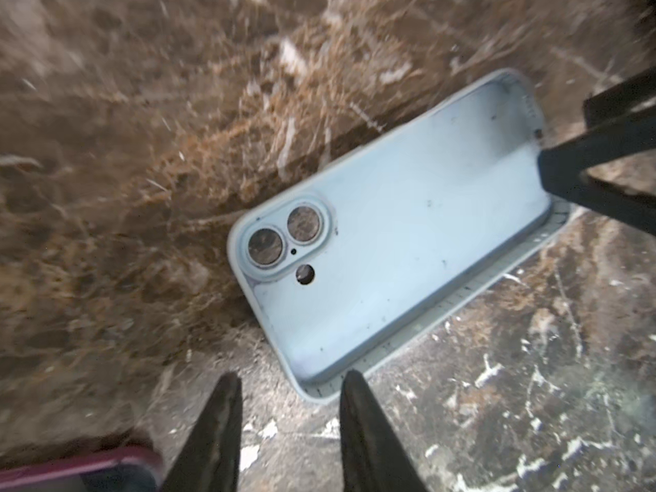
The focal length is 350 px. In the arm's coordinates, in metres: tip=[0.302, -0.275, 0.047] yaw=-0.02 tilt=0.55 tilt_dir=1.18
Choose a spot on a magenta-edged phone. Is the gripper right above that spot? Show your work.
Magenta-edged phone: pixel (24, 478)
Where the gripper would land: (264, 342)
Gap right in the picture ≈ -0.078 m
Gap up in the picture ≈ -0.033 m
Picture right, in the arm's axes = (cos(yaw), sin(yaw)) = (cos(-0.02), sin(-0.02)) = (1.000, -0.020)
Picture up, in the arm's axes = (-sin(yaw), cos(yaw)) = (0.020, 1.000)
Move = gap right × picture right + gap up × picture up = -0.078 × (1.000, -0.020) + (-0.033) × (0.020, 1.000) = (-0.079, -0.031) m
Target = tip + move = (0.302, -0.275) + (-0.079, -0.031) = (0.223, -0.306) m
Distance to move = √((-0.079)² + (-0.031)²) = 0.085 m
Lined up (within 0.02 m)? 0.085 ≥ 0.02, so no
